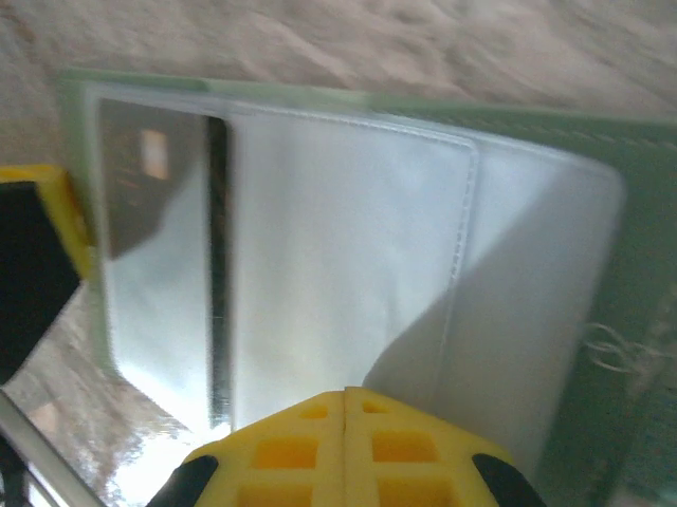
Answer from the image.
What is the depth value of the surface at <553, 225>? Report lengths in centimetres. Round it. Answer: 7cm
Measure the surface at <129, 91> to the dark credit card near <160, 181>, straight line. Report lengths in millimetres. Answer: 28mm
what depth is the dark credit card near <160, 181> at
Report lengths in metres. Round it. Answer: 0.12m
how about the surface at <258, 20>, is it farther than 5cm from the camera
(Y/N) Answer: Y
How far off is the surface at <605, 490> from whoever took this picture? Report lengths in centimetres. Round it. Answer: 8cm
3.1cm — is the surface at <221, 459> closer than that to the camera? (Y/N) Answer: N
